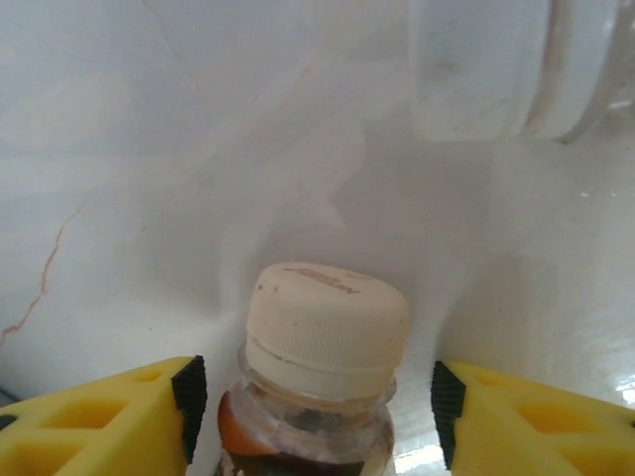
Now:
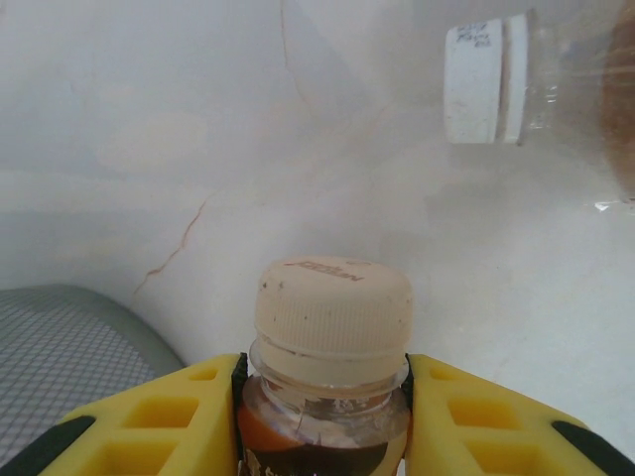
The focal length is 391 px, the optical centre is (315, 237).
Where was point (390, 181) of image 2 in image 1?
[329, 187]
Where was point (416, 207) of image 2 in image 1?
[372, 226]
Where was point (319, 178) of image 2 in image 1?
[221, 187]
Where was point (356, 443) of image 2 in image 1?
moved
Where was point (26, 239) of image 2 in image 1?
out of view
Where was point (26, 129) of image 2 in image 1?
out of view
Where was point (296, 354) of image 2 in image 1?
moved
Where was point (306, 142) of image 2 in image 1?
[193, 129]
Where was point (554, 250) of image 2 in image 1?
[587, 284]
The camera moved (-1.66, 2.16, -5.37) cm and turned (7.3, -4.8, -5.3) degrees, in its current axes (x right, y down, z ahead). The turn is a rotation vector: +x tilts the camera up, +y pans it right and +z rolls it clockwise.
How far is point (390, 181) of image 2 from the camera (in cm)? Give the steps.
Match in image 1: (329, 187)
Lens distortion: small
Without the rotation = (329, 187) rotated by (-7.3, 4.8, 5.3) degrees = (364, 240)
Disparity in y = 240 - 181 = 59 px
Pixels from centre = 240 - 237 = 3 px
Depth = (focal length * move down - pixels from centre * move ahead) / disparity = (391 * 2.16 - 3 * (-5.37)) / 59 = (844.56 - (-16.11)) / 59 = 860.67 / 59 = 14.6 cm
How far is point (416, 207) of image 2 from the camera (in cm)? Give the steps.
Match in image 1: (372, 226)
Lens distortion: small
Without the rotation = (372, 226) rotated by (-7.3, 4.8, 5.3) degrees = (405, 283)
Disparity in y = 283 - 207 = 76 px
Pixels from centre = 283 - 237 = 46 px
Depth = (focal length * move down - pixels from centre * move ahead) / disparity = (391 * 2.16 - 46 * (-5.37)) / 76 = (844.56 - (-247.02)) / 76 = 1091.58 / 76 = 14.4 cm
